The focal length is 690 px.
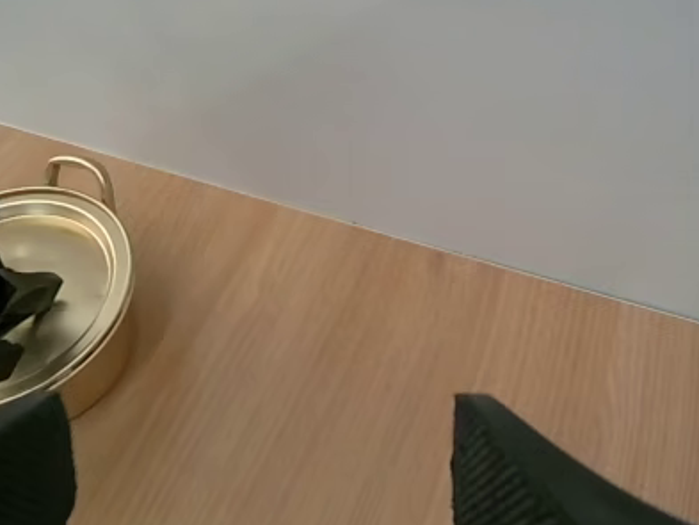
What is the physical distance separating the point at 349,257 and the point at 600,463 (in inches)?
8.71

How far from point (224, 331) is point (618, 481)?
27.0 cm

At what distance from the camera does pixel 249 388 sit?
0.46 m

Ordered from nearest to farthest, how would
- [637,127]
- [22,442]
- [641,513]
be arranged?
[641,513] → [22,442] → [637,127]

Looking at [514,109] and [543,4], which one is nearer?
[543,4]

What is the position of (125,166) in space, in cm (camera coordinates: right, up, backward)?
(-19.5, 8.4, -59.4)

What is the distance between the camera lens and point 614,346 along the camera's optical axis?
46.6 centimetres

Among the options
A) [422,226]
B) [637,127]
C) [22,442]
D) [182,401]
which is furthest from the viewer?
[422,226]

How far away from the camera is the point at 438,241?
0.51m

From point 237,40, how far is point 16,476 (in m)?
0.37

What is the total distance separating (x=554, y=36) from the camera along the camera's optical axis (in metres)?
0.34

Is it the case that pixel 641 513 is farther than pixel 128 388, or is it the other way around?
pixel 128 388

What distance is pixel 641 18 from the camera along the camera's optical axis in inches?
12.34

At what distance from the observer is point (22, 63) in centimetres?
54.4

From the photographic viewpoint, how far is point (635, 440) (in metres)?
0.43

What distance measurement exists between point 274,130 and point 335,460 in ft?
0.74

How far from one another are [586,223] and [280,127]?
214mm

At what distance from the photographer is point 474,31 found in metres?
0.35

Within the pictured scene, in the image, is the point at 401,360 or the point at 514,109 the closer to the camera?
the point at 514,109

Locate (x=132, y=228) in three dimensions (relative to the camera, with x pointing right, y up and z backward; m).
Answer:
(-0.175, 0.027, -0.551)

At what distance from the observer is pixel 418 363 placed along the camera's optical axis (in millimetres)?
465

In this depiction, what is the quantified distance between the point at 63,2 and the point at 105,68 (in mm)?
57

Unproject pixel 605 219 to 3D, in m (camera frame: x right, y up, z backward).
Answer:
(0.158, 0.027, -0.428)
